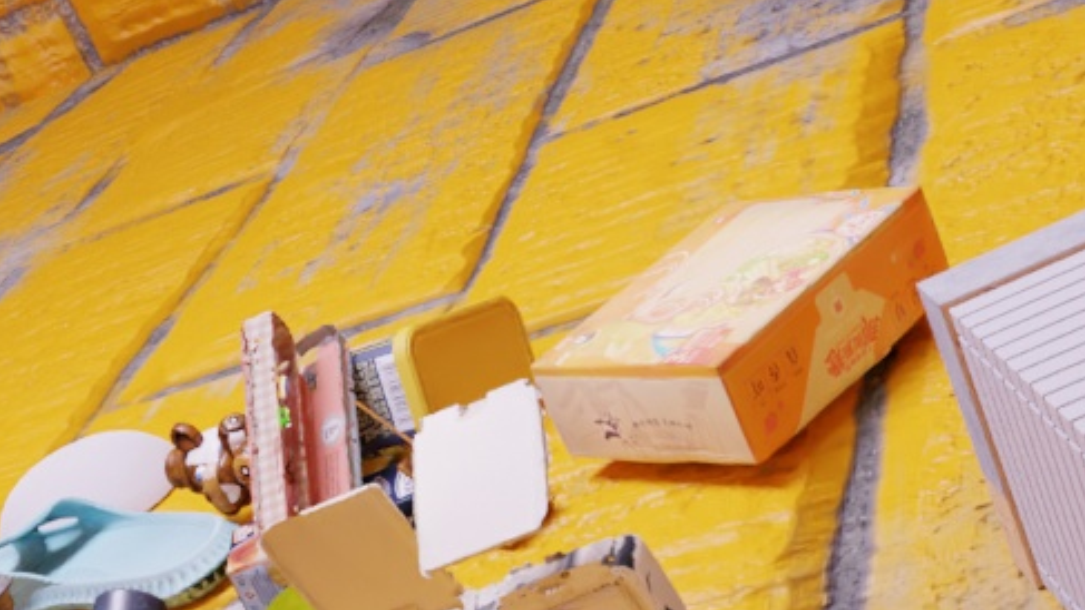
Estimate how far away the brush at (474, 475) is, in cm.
116.4
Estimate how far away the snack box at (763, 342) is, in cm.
115.0
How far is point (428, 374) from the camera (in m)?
1.240
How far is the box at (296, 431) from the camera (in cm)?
117.4
